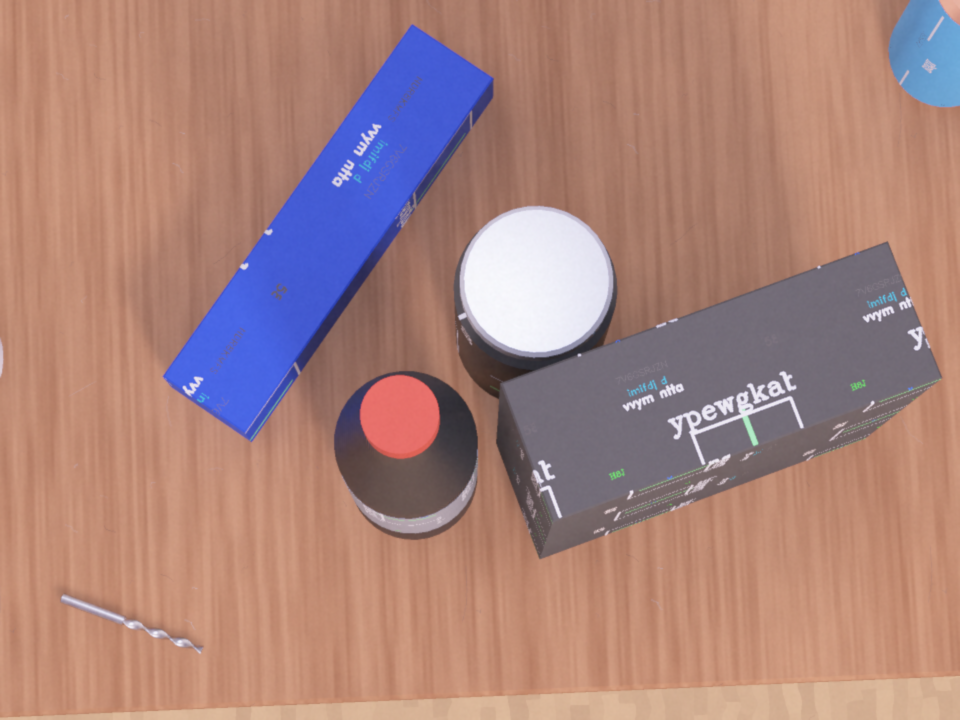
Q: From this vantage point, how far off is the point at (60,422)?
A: around 48.7in
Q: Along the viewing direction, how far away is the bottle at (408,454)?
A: around 39.8in
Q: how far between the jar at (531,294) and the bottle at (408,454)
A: around 4.7in
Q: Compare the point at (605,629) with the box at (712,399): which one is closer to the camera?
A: the box at (712,399)
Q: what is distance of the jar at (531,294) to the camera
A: around 43.2in
